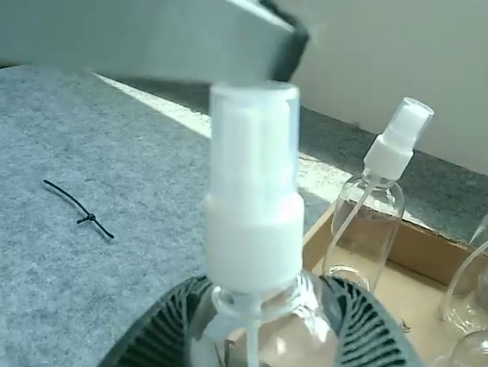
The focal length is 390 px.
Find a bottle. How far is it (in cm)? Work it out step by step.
Location: (371, 196)
Endpoints: (349, 179), (404, 199)
Span in the image = √((404 − 349)² + (199 − 179)²) = 59 px
Physical span ≈ 3.5 cm
Depth = focal length × physical span / span in the image = 390 × 3.5 / 59 = 23.1 cm
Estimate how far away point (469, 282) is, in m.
0.264
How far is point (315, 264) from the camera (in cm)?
29.4
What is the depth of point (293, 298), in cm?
10.2
